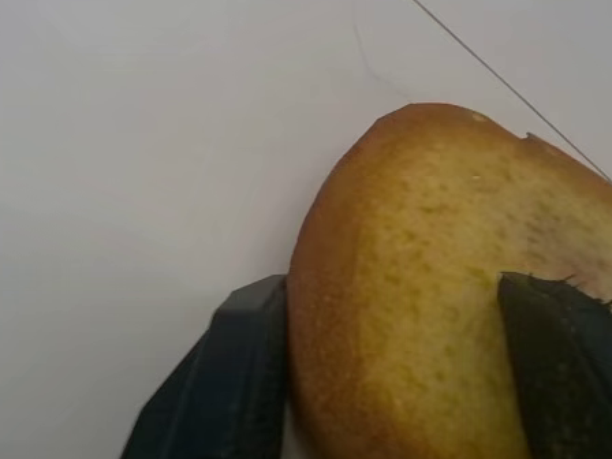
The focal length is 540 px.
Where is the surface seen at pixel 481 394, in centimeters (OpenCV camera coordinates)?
(2.8, 2.7, 8.4)

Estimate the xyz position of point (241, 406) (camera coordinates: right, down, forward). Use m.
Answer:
(-0.008, 0.021, 0.064)

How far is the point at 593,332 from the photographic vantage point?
2.74 inches

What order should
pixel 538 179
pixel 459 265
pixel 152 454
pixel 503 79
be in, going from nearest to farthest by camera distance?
pixel 152 454 < pixel 459 265 < pixel 538 179 < pixel 503 79

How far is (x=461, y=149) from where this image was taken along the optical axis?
11.8cm

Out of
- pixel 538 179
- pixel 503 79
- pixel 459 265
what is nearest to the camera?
pixel 459 265

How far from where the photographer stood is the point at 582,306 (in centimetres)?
7.7

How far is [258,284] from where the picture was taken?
3.82 inches

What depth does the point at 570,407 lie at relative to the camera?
67 mm

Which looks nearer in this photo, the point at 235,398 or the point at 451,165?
the point at 235,398

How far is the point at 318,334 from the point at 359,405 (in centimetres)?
1.3

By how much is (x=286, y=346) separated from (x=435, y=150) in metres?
0.054

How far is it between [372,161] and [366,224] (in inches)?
0.71

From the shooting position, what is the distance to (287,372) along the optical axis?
3.48 inches

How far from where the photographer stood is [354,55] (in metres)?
0.186

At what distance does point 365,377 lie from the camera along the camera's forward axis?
3.15 inches

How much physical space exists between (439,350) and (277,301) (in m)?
0.028

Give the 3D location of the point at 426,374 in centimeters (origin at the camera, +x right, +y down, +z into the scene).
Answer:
(1.9, 2.3, 8.3)

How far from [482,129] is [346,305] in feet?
0.209

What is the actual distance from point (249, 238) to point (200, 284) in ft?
0.056

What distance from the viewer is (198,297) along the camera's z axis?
0.341ft

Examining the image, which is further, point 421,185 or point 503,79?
point 503,79

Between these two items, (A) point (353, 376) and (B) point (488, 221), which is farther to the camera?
(B) point (488, 221)
